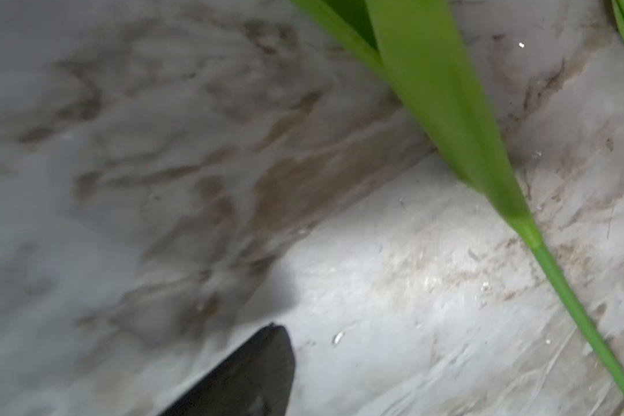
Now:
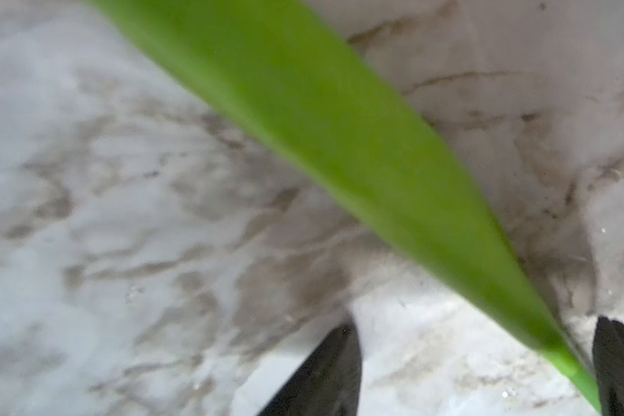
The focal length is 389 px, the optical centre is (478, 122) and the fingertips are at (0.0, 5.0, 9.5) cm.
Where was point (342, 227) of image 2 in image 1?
[355, 129]
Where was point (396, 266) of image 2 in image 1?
[399, 164]
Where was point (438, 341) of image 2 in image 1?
[429, 238]
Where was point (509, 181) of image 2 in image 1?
[485, 88]
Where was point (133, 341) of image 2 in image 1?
[139, 258]
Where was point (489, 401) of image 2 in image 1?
[469, 297]
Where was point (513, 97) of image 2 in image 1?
[486, 22]
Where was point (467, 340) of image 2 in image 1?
[452, 236]
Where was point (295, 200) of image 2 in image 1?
[318, 103]
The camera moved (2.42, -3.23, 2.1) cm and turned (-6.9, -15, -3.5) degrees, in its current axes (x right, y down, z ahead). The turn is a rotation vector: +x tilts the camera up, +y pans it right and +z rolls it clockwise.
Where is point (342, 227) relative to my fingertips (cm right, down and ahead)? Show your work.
In image 1: (355, 129)
Lens distortion: small
Corrected for the turn = (355, 129) rotated by (6.9, 15, 3.5) degrees = (462, 78)
Disparity in y = 78 - 227 = -149 px
Pixels from centre = 78 - 122 = -44 px
Depth = (focal length * move down - pixels from centre * move ahead) / disparity = (389 * (-3.23) - (-44) * 2.1) / (-149) = (-1256.47 - (-92.4)) / (-149) = -1164.07 / (-149) = 7.8 cm
Right of the camera = (x - centre x) * depth / focal length = (342 - 478) * 7.8 / 389 = -2.7 cm
Down from the camera = (y - centre y) * depth / focal length = (227 - 122) * 7.8 / 389 = 2.1 cm
From the fingertips = (right, down, depth) - fingertips = (-2.7, 2.1, 7.8) - (0.0, 5.0, 9.5) = (-2.7, -2.9, -1.7) cm
Between the fingers? no
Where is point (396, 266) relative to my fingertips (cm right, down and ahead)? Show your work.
In image 1: (399, 164)
Lens distortion: small
Corrected for the turn = (399, 164) rotated by (6.9, 15, 3.5) degrees = (501, 115)
Disparity in y = 115 - 266 = -151 px
Pixels from centre = 115 - 122 = -7 px
Depth = (focal length * move down - pixels from centre * move ahead) / disparity = (389 * (-3.23) - (-7) * 2.1) / (-151) = (-1256.47 - (-14.7)) / (-151) = -1241.77 / (-151) = 8.2 cm
Right of the camera ~ -1.7 cm
Down from the camera ~ 2.9 cm
From the fingertips = (right, down, depth) - fingertips = (-1.7, 2.9, 8.2) - (0.0, 5.0, 9.5) = (-1.7, -2.1, -1.3) cm
Between the fingers? no
